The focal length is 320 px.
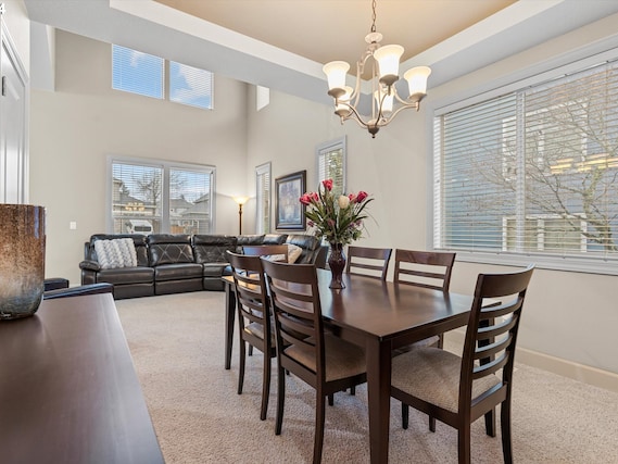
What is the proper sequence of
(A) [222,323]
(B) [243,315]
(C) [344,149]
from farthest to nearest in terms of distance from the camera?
(C) [344,149] → (A) [222,323] → (B) [243,315]

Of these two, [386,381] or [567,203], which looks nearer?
[386,381]

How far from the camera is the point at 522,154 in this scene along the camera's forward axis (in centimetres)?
274

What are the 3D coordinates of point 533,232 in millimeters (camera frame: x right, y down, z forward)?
(1856, 1, 2678)

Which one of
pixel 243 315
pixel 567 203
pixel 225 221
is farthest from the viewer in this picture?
pixel 225 221

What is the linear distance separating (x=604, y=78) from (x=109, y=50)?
7.07m

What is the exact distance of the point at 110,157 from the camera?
5.79 meters

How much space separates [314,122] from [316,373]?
4.43m

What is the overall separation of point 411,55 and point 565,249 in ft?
7.41

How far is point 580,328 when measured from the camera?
7.86ft

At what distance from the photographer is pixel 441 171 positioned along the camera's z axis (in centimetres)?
337

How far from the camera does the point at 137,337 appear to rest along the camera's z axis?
316cm

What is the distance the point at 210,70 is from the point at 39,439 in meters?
3.32

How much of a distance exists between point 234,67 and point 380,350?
9.61ft

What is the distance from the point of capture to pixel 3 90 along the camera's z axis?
1.66 meters

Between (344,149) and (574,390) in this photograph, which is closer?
(574,390)

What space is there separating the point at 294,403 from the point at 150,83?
21.5 ft

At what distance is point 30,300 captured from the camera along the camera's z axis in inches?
46.1

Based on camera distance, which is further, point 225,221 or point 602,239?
point 225,221

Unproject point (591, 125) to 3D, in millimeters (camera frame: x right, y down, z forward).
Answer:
(2051, -773, 2363)

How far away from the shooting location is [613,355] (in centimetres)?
224

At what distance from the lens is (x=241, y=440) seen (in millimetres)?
1656

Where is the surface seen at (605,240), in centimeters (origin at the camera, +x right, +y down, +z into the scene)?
(210, 6, 230)
